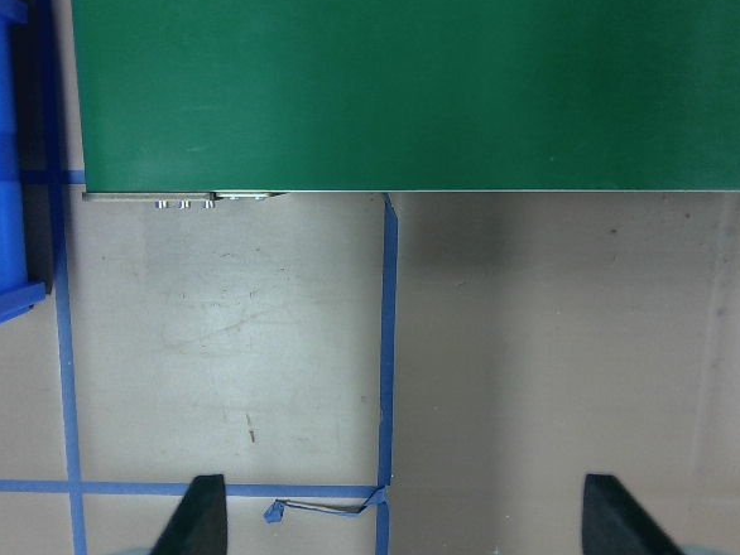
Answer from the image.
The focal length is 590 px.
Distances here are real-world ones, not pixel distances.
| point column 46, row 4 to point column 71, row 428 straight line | 306mm |
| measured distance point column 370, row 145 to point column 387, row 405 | 203mm |
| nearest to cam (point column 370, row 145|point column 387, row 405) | point column 370, row 145 |
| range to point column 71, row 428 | 446mm |
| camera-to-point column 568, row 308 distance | 434mm |
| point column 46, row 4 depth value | 394mm |
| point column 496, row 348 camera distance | 439mm |
